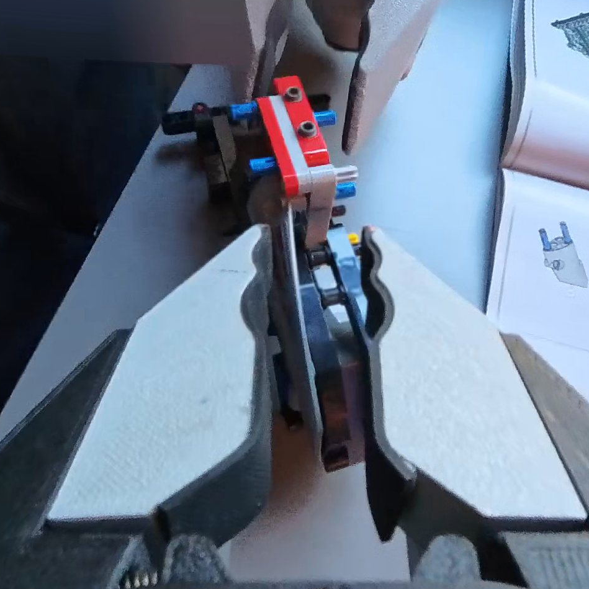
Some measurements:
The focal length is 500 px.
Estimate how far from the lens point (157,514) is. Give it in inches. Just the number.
2.6

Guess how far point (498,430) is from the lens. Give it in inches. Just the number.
2.9

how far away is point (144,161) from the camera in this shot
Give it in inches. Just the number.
10.0

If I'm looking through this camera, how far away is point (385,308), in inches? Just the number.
4.0

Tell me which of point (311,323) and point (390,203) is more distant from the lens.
point (390,203)

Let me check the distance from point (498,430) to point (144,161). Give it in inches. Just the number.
8.9

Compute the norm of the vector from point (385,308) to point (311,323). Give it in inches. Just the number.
2.1

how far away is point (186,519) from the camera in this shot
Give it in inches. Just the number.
2.6

